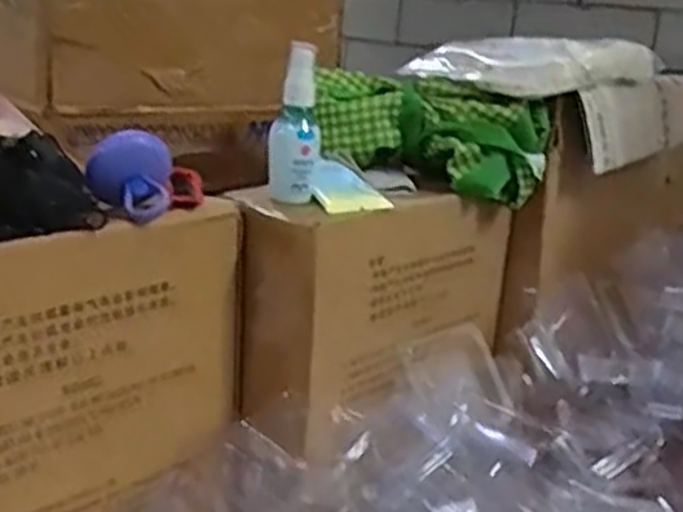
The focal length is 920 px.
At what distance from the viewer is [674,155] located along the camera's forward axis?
3.372ft

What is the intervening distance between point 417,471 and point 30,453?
0.278m

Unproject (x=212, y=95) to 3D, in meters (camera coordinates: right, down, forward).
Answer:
(-0.143, -0.179, 1.027)

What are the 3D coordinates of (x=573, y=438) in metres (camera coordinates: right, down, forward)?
(0.192, 0.152, 0.761)

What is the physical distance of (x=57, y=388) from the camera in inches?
24.06

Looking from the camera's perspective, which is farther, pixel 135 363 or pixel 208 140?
pixel 208 140

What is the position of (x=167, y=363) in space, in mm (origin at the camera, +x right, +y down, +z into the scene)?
(-127, 79, 675)

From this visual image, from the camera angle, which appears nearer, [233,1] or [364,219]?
[364,219]

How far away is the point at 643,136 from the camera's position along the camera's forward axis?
0.929 m

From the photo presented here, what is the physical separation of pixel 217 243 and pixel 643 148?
0.479 meters

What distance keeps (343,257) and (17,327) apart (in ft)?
0.798

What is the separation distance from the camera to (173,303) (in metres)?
0.665

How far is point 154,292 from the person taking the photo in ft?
2.126

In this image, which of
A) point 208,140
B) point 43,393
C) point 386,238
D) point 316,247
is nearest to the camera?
point 43,393

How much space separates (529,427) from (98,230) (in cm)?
39.7

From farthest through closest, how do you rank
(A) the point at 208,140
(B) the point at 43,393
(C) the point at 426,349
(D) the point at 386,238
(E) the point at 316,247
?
1. (A) the point at 208,140
2. (C) the point at 426,349
3. (D) the point at 386,238
4. (E) the point at 316,247
5. (B) the point at 43,393

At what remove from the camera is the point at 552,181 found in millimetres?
865

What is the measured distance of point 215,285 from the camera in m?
0.686

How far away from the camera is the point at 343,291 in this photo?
2.341 ft

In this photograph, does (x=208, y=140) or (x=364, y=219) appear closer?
(x=364, y=219)

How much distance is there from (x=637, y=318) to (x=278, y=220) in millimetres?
427

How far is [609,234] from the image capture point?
952 mm

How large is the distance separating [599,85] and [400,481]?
1.362ft
